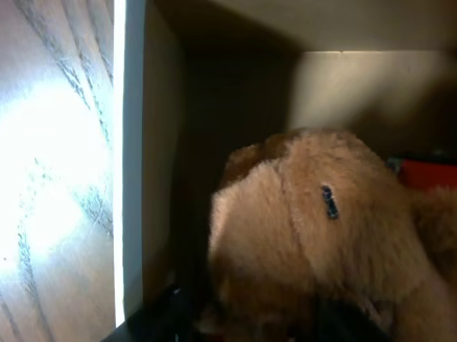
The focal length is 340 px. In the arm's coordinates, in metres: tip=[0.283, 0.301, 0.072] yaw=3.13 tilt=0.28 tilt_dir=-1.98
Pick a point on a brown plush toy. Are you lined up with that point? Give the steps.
Brown plush toy: at (441, 257)
Spot straight below the gripper: (251, 310)
Error right in the picture ≈ 0.049 m
Error up in the picture ≈ 0.018 m
Picture right, in the arm's axes = (cos(yaw), sin(yaw)) = (cos(3.13), sin(3.13)) = (-1.000, 0.012)
Picture up, in the arm's axes = (-sin(yaw), cos(yaw)) = (-0.012, -1.000)
Move = error right × picture right + error up × picture up = 0.049 × (-1.000, 0.012) + 0.018 × (-0.012, -1.000) = (-0.049, -0.017) m
Goal = tip + move = (0.283, 0.301) + (-0.049, -0.017) = (0.234, 0.284) m
Length of the move = √((-0.049)² + (-0.017)²) = 0.052 m
Lined up (within 0.02 m)? 0.052 ≥ 0.02, so no
